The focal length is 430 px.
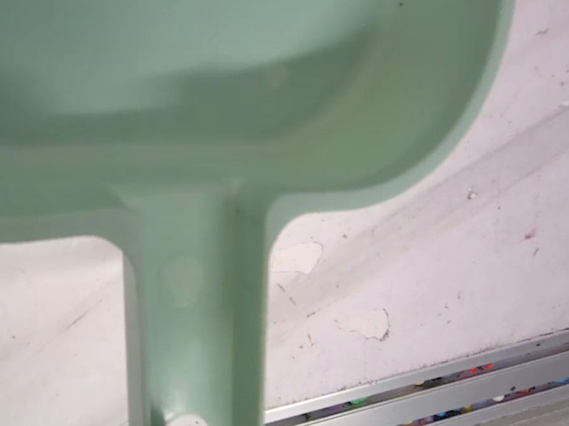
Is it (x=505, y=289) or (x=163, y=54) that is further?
(x=505, y=289)

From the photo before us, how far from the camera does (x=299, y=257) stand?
0.175 meters

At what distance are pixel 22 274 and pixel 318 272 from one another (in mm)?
112

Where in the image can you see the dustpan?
[75, 6]

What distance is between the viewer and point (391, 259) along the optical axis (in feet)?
0.648

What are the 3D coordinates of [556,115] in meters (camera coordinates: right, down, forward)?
(0.094, -0.034, 0.199)

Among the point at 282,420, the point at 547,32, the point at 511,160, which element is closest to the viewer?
the point at 547,32

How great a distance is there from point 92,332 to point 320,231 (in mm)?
92

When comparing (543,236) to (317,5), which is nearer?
(317,5)

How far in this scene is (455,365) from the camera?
26.3 centimetres

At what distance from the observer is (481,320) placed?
24.4 cm

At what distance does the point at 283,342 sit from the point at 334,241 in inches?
1.87

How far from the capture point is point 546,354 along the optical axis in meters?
0.298

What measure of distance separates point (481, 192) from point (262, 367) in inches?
5.64

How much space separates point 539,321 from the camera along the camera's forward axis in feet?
0.869

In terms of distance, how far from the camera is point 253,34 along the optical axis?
10.4 cm

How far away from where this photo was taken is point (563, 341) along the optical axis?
0.962 ft

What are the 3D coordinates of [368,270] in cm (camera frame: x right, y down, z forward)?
(3.1, 2.2, 19.4)
